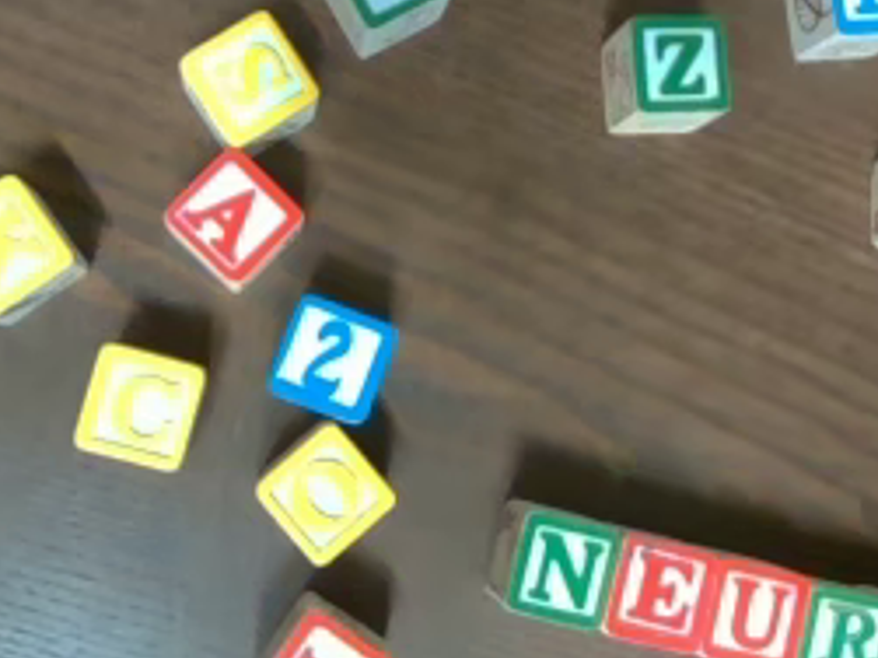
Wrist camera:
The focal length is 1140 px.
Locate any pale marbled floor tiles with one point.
no pale marbled floor tiles in view
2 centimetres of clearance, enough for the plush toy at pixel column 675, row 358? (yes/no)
plush toy not visible
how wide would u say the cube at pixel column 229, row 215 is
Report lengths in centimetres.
3.1
